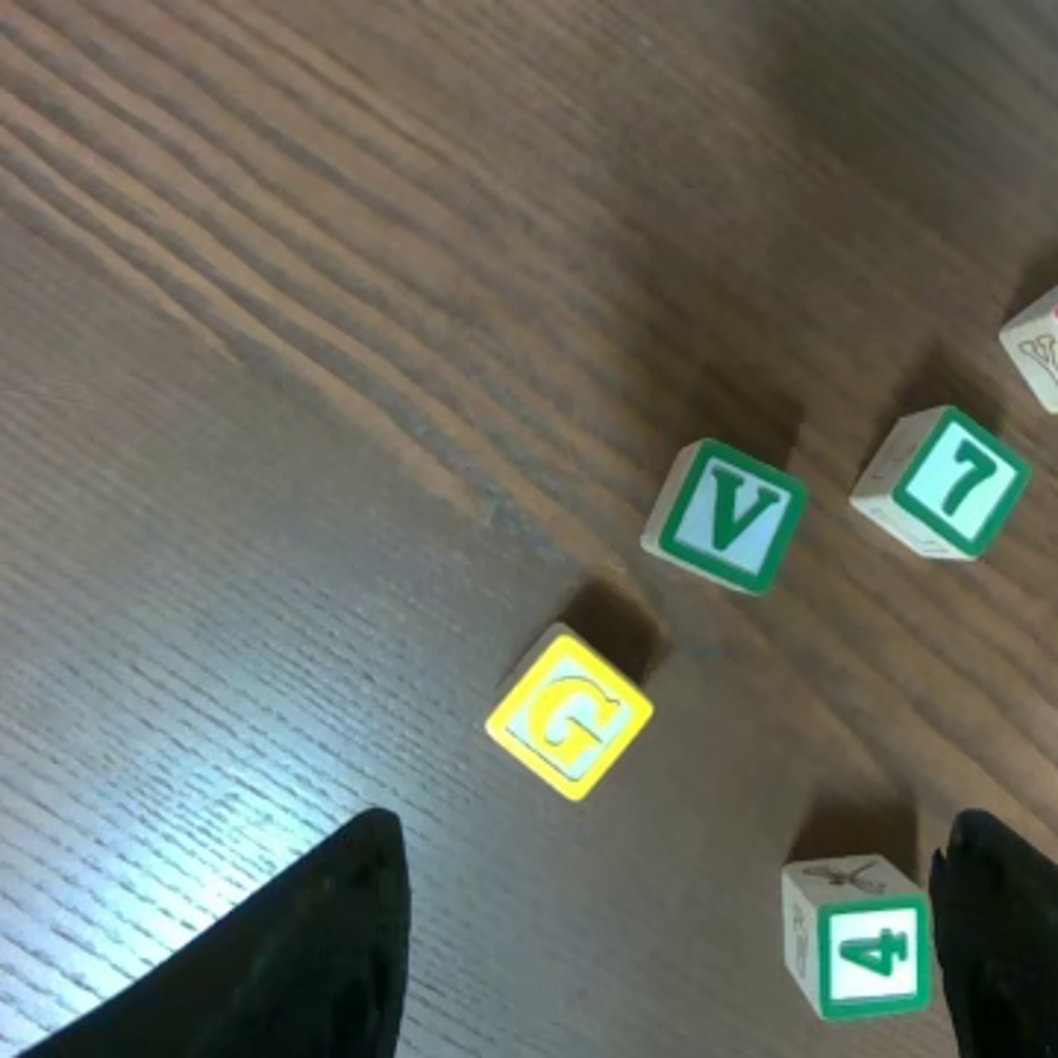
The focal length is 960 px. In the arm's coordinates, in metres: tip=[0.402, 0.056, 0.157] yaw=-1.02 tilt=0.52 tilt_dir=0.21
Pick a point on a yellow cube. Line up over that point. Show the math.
Yellow cube: at (571, 718)
Where the gripper would land: (553, 686)
Error right in the image ≈ 0.005 m
Error up in the image ≈ -0.008 m
Image right, in the arm's axes = (cos(yaw), sin(yaw)) = (cos(-1.02), sin(-1.02)) = (0.523, -0.852)
Image up, in the arm's axes = (-sin(yaw), cos(yaw)) = (0.852, 0.523)
Move = error right × image right + error up × image up = 0.005 × (0.523, -0.852) + (-0.008) × (0.852, 0.523) = (-0.004, -0.008) m
Target = tip + move = (0.402, 0.056) + (-0.004, -0.008) = (0.398, 0.048) m
Length of the move = √((-0.004)² + (-0.008)²) = 0.009 m
Lined up to begin with (within 0.02 m)? 0.009 < 0.02, so yes
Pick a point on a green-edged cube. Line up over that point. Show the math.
Green-edged cube: at (941, 483)
Where the gripper would land: (553, 686)
Error right in the image ≈ 0.098 m
Error up in the image ≈ 0.050 m
Image right, in the arm's axes = (cos(yaw), sin(yaw)) = (cos(-1.02), sin(-1.02)) = (0.523, -0.852)
Image up, in the arm's axes = (-sin(yaw), cos(yaw)) = (0.852, 0.523)
Move = error right × image right + error up × image up = 0.098 × (0.523, -0.852) + 0.050 × (0.852, 0.523) = (0.094, -0.057) m
Target = tip + move = (0.402, 0.056) + (0.094, -0.057) = (0.496, -0.001) m
Length of the move = √(0.094² + (-0.057)²) = 0.110 m
Lined up to begin with (within 0.02 m)? 0.110 ≥ 0.02, so no
